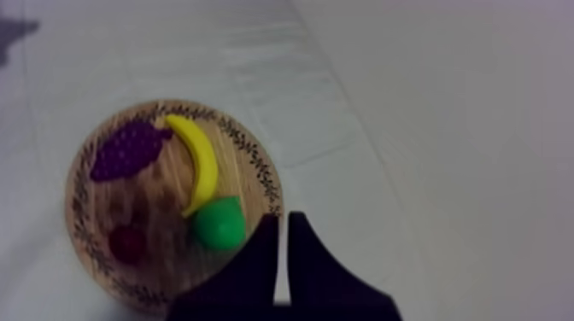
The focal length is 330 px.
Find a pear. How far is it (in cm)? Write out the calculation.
Location: (219, 224)
Opposite edges: (212, 201), (226, 249)
Apparent size = √((226 - 212)² + (249 - 201)²) = 50 px
Physical size ≈ 6.2 cm
Depth = focal length · physical size / apparent size = 330 · 6.2 / 50 = 40.9 cm
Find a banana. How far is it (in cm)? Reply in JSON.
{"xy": [198, 163], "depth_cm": 42.6}
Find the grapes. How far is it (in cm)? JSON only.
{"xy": [127, 150], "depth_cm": 37.2}
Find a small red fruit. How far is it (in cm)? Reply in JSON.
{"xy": [127, 243], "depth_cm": 34.4}
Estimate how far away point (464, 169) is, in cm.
49.6
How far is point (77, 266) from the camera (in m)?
0.334
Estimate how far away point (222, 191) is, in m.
0.453
